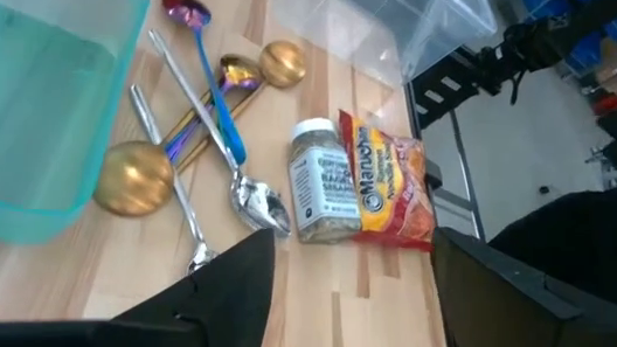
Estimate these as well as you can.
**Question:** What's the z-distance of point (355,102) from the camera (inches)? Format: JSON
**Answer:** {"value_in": 19}

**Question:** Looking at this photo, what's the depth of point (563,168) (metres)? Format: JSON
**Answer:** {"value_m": 3.57}

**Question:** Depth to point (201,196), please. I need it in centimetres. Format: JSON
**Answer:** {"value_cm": 30}

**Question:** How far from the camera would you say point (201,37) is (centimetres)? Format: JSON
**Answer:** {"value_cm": 38}

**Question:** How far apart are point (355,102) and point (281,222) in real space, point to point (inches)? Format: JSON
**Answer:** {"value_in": 9}

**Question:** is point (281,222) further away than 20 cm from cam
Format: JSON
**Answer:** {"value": true}

